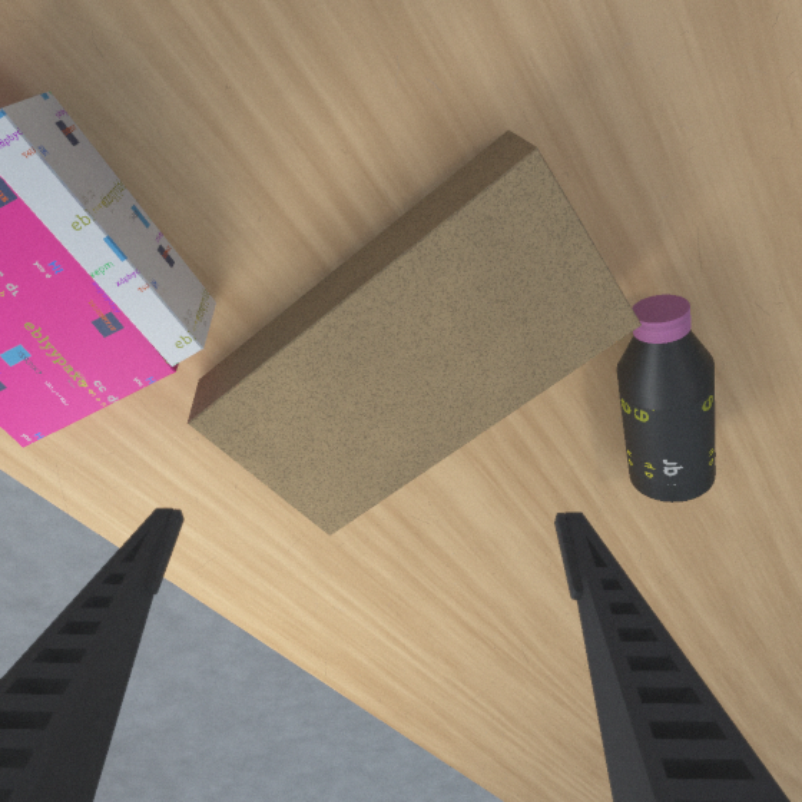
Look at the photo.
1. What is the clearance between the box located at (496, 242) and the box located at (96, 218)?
Roughly 26 mm.
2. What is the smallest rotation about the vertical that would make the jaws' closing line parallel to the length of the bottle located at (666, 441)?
Roughly 73 deg.
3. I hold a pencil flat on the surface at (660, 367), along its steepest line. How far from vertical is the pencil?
Roughly 50 deg.
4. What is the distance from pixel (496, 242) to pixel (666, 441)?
Roughly 165 mm.
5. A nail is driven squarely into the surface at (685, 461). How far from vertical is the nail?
Roughly 7 deg.
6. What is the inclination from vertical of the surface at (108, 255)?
Roughly 90 deg.
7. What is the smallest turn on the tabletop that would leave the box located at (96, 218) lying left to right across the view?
Roughly 62 deg.
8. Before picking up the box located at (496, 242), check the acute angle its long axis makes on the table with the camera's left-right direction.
Roughly 37 deg.
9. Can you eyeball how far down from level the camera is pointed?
Roughly 57 deg.
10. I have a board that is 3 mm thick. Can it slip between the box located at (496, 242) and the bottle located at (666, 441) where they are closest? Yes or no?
Yes.
